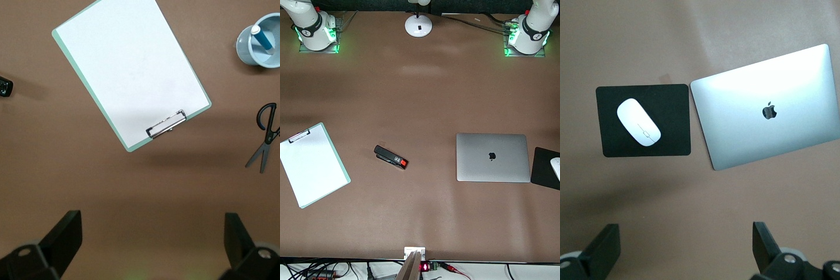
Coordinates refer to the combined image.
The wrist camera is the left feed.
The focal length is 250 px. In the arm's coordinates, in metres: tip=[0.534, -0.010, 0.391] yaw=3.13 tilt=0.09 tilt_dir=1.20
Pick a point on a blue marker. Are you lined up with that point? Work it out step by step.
Blue marker: at (262, 40)
Going straight down, the gripper lands at: (169, 122)
Error right in the picture ≈ 0.169 m
Error up in the picture ≈ 0.160 m
Picture right, in the arm's axes = (cos(yaw), sin(yaw)) = (cos(3.13), sin(3.13)) = (-1.000, 0.012)
Picture up, in the arm's axes = (-sin(yaw), cos(yaw)) = (-0.012, -1.000)
Move = error right · picture right + error up · picture up = 0.169 · (-1.000, 0.012) + 0.160 · (-0.012, -1.000) = (-0.171, -0.158) m
Goal = tip + move = (0.534, -0.010) + (-0.171, -0.158) = (0.363, -0.168) m
Length of the move = √((-0.171)² + (-0.158)²) = 0.233 m
Lined up (within 0.02 m)? 0.233 ≥ 0.02, so no
